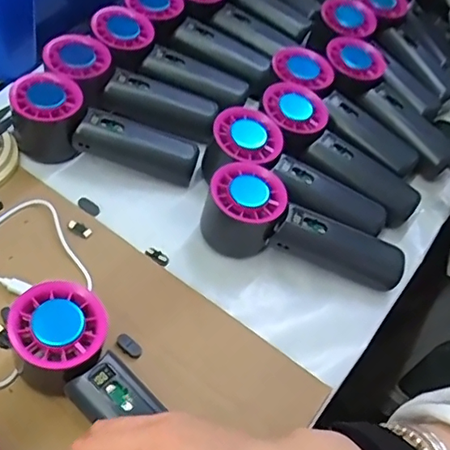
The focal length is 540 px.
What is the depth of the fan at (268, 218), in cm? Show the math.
Edge pixels: (202, 210), (403, 254)
Real span: about 15.9 cm
Span in the image = sqrt((403 - 202)^2 + (254 - 210)^2) = 206 px
Distance = focal length * real span / span in the image = 540 * 15.9 / 206 = 41.7 cm
